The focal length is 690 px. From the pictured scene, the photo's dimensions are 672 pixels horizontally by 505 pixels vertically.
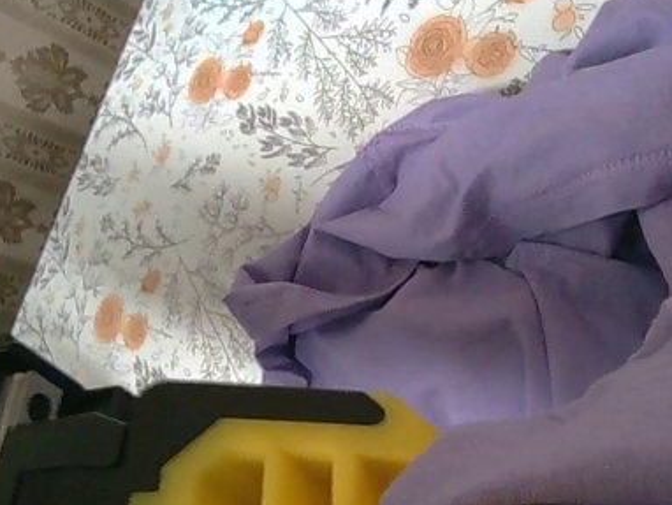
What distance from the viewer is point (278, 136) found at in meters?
0.480

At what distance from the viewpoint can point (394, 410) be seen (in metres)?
0.109

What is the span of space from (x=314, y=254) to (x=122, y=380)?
0.740 ft

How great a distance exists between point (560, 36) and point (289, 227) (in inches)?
7.86

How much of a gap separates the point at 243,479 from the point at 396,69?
35.5cm

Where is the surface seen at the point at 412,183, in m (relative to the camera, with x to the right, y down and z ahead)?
(0.039, -0.035, 0.350)

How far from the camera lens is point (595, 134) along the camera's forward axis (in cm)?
26.8

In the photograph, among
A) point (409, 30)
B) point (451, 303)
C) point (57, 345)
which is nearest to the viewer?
point (451, 303)

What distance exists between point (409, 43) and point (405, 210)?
0.134m

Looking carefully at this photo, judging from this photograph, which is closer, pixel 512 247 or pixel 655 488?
pixel 655 488

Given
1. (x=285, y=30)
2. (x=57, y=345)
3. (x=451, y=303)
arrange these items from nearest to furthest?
(x=451, y=303), (x=285, y=30), (x=57, y=345)

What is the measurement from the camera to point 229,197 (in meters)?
0.497

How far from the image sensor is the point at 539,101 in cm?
29.4

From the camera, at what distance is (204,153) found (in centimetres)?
53.0

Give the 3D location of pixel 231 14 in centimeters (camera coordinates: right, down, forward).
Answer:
(-8.2, -18.6, 55.5)

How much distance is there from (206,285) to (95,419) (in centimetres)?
38.5

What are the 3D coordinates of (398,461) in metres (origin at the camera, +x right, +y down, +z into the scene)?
(0.010, 0.032, 0.103)

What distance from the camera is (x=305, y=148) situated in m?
0.460

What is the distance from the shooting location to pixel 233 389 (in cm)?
11.0

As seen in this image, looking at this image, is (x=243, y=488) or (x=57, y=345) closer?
(x=243, y=488)

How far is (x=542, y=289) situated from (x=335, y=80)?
0.228 m

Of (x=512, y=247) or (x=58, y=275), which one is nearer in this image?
(x=512, y=247)

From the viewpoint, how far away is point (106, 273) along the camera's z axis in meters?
0.575
